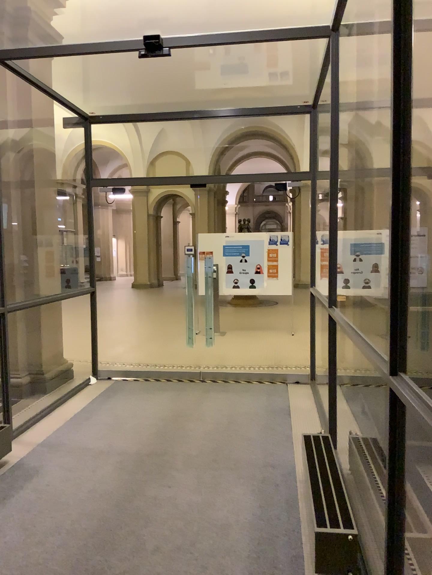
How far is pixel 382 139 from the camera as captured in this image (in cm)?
499

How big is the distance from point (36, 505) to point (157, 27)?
3.42 m

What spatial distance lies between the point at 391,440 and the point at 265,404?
10.3 ft

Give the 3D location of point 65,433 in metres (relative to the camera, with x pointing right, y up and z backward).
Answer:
(-1.29, -1.32, -4.12)

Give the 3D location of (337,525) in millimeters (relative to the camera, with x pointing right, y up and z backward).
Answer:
(590, -1180, -2303)

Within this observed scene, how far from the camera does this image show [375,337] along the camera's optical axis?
2.36 meters

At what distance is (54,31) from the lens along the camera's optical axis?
3.55m

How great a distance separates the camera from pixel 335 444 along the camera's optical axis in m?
3.15

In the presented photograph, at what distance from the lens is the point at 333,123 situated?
3.58 meters

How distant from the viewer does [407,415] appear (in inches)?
68.7

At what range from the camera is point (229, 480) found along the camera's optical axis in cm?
327

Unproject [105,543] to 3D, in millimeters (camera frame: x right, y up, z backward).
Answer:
(-595, -1430, -2600)

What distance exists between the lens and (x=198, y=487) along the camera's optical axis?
126 inches

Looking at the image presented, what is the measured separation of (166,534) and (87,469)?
40.6 inches

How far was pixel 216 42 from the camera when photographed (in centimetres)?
371
